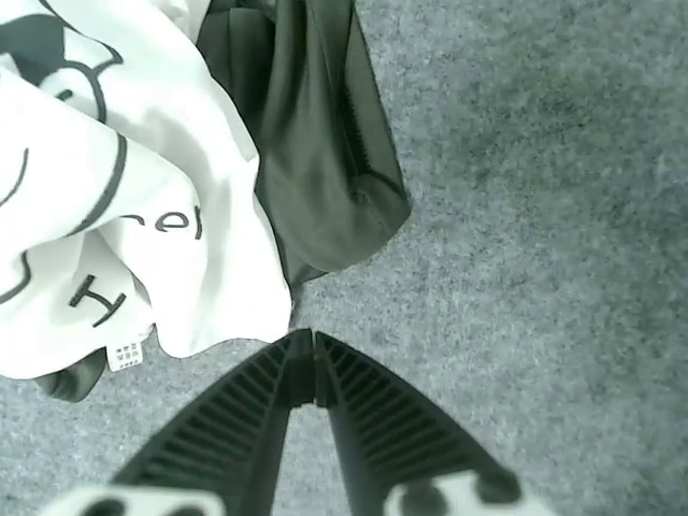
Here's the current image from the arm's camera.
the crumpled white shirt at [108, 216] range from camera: 129 millimeters.
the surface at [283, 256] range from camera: 181 millimeters.
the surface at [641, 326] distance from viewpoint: 189 millimeters.
